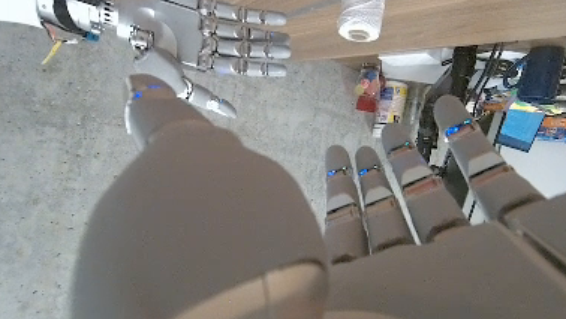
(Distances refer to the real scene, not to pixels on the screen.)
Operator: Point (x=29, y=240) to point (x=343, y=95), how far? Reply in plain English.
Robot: Around 0.980 metres.
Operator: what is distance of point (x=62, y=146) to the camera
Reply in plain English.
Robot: Estimated at 0.758 metres.
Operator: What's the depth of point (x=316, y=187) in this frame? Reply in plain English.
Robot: I'd estimate 1.201 metres.
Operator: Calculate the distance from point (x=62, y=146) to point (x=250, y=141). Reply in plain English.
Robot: Estimated: 0.465 metres.
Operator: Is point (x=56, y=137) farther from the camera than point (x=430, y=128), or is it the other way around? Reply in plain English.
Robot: That's point (x=430, y=128).
